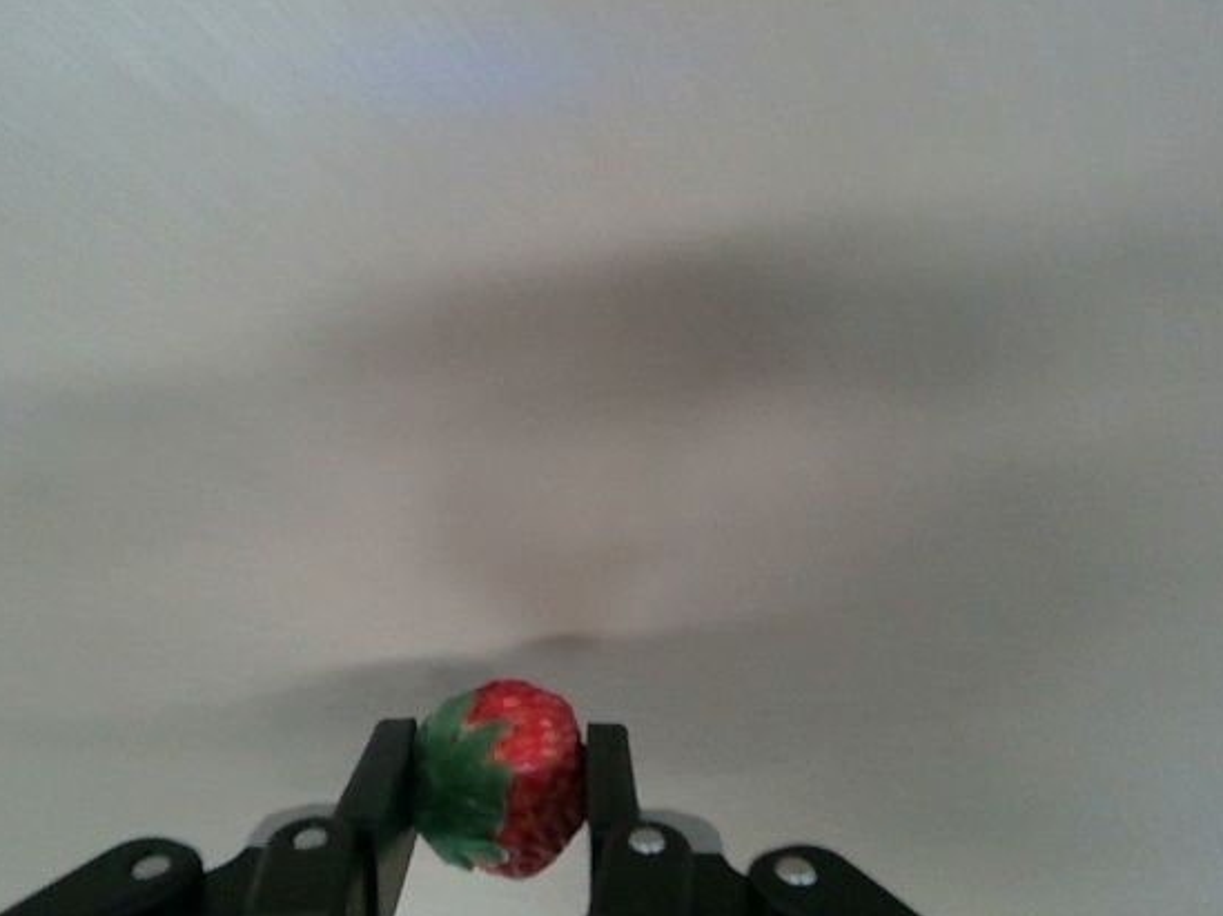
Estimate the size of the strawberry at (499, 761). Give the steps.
Actual span: about 3.1 cm
Endpoints: (499, 680), (499, 874)
Span in pixels = 874 - 680 = 194 px
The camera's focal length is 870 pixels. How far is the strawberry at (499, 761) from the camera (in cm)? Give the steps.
Distance from the camera = focal length * actual span / span in pixels = 870 * 3.1 / 194 = 13.9 cm
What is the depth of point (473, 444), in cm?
16.7
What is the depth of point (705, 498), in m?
0.171
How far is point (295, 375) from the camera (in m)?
0.162
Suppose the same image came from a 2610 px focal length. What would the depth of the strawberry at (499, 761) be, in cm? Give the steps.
Distance from the camera = focal length * actual span / span in pixels = 2610 * 3.1 / 194 = 41.7 cm
